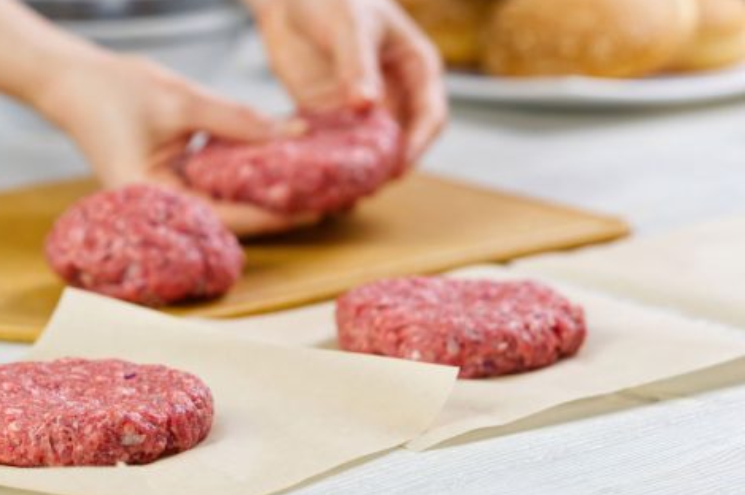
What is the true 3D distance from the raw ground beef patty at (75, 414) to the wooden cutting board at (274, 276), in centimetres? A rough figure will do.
26 cm

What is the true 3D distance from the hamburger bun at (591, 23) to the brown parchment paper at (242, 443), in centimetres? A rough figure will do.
65 cm

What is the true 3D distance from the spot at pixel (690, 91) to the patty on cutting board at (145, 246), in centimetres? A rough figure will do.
51 cm

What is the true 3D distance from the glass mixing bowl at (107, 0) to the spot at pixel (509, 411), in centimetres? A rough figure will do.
55 cm

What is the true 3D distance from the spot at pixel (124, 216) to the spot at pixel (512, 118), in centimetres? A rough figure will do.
46 cm

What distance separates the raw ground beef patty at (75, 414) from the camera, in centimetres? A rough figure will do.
95 cm

